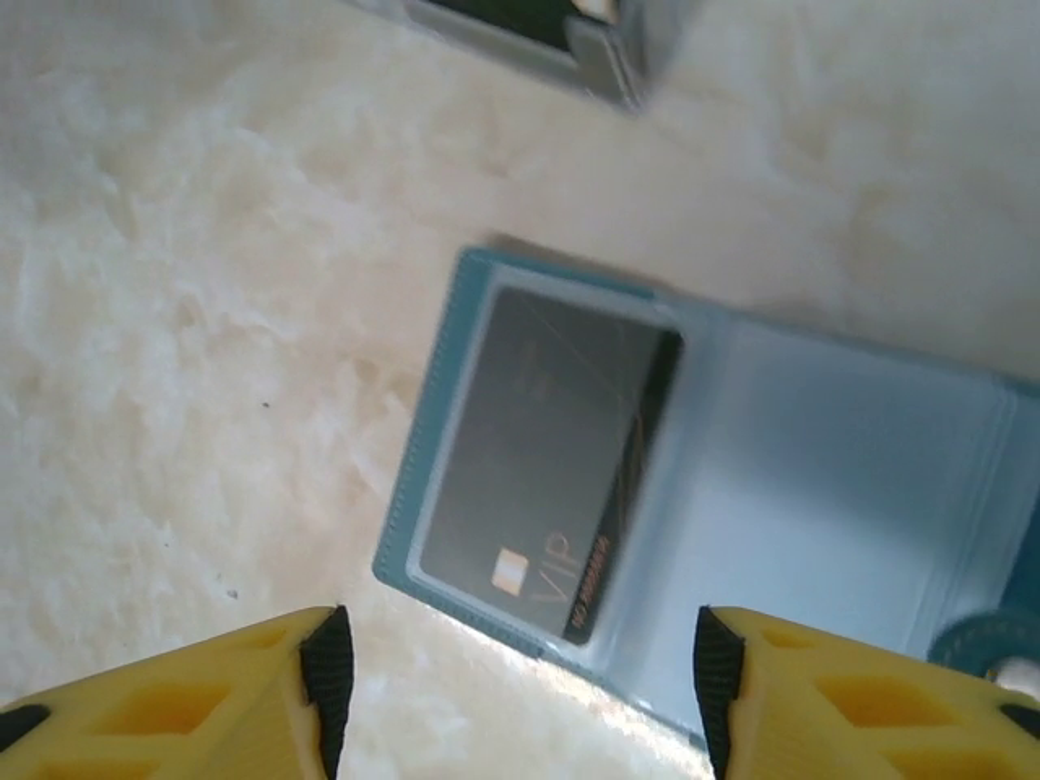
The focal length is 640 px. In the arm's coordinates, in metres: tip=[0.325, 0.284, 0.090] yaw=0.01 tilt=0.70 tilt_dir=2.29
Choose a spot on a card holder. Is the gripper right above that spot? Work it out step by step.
Card holder: at (845, 488)
Where the gripper would land: (663, 557)
Error right in the image ~ 0.040 m
Error up in the image ~ 0.018 m
Image right, in the arm's axes = (cos(yaw), sin(yaw)) = (cos(0.01), sin(0.01)) = (1.000, 0.010)
Image up, in the arm's axes = (-sin(yaw), cos(yaw)) = (-0.010, 1.000)
Move = error right * image right + error up * image up = 0.040 * (1.000, 0.010) + 0.018 * (-0.010, 1.000) = (0.040, 0.018) m
Target = tip + move = (0.325, 0.284) + (0.040, 0.018) = (0.365, 0.302) m
Distance to move = sqrt(0.040**2 + 0.018**2) = 0.044 m
Lined up (within 0.02 m)? 0.044 >= 0.02, so no
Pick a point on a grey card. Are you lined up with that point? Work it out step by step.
Grey card: at (545, 455)
Where the gripper would land: (663, 557)
Error right in the image ~ -0.031 m
Error up in the image ~ 0.024 m
Image right, in the arm's axes = (cos(yaw), sin(yaw)) = (cos(0.01), sin(0.01)) = (1.000, 0.010)
Image up, in the arm's axes = (-sin(yaw), cos(yaw)) = (-0.010, 1.000)
Move = error right * image right + error up * image up = -0.031 * (1.000, 0.010) + 0.024 * (-0.010, 1.000) = (-0.031, 0.024) m
Target = tip + move = (0.325, 0.284) + (-0.031, 0.024) = (0.294, 0.308) m
Distance to move = sqrt((-0.031)**2 + 0.024**2) = 0.039 m
Lined up (within 0.02 m)? 0.039 >= 0.02, so no
